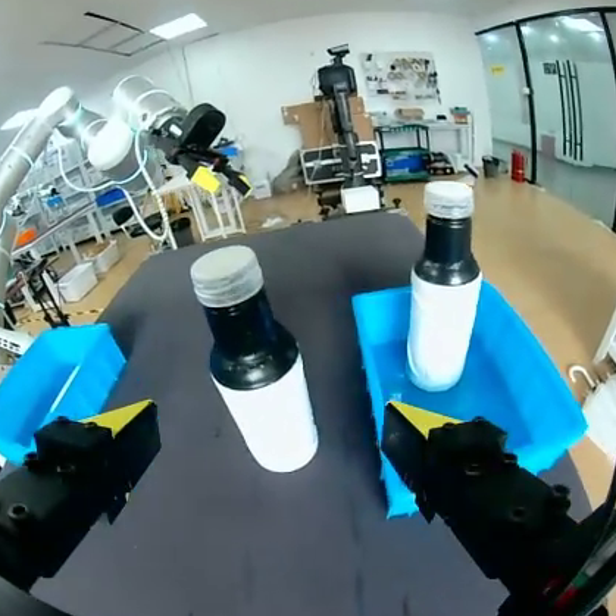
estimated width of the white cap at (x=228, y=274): 0.04 m.
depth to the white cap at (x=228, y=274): 0.16 m.
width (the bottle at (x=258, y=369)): 0.06 m.
